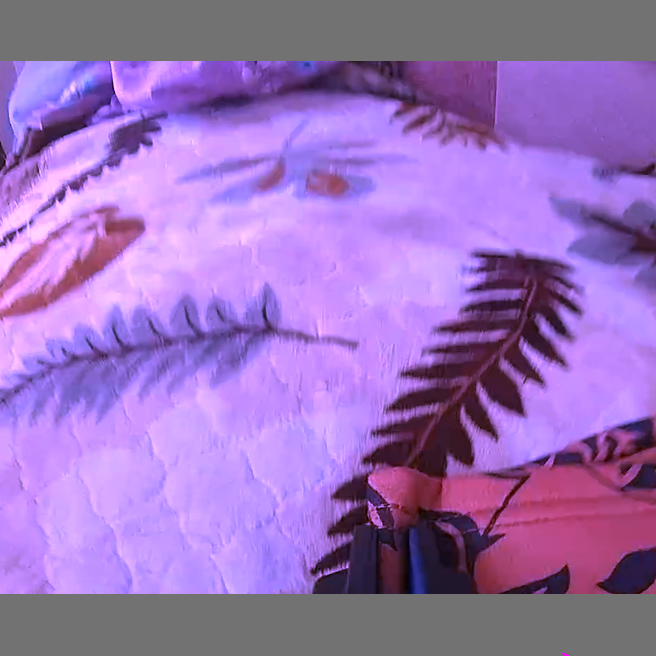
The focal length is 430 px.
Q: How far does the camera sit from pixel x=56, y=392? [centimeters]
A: 17.6 centimetres
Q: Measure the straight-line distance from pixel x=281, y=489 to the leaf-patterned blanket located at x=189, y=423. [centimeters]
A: 4.8 centimetres
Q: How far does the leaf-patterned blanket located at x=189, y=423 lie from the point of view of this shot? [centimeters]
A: 15.9 centimetres
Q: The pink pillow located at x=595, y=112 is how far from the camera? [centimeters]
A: 35.1 centimetres
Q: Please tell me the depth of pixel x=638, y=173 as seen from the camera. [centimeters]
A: 35.2 centimetres
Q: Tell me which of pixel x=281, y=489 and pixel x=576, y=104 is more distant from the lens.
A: pixel x=576, y=104
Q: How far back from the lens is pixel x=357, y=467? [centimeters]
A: 14.1 centimetres
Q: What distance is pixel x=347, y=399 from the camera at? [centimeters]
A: 16.2 centimetres
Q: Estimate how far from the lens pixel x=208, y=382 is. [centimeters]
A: 17.2 centimetres
